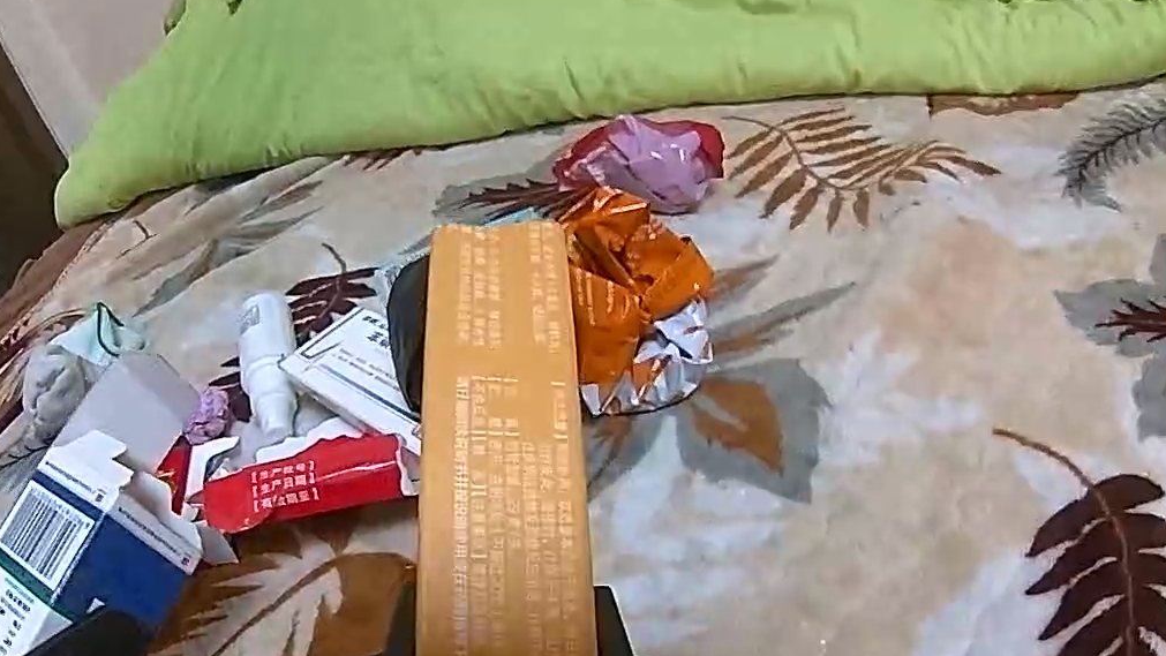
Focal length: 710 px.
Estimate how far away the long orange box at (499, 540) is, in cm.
10.1
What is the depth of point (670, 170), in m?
0.310
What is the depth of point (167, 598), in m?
0.174
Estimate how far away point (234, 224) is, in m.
0.517
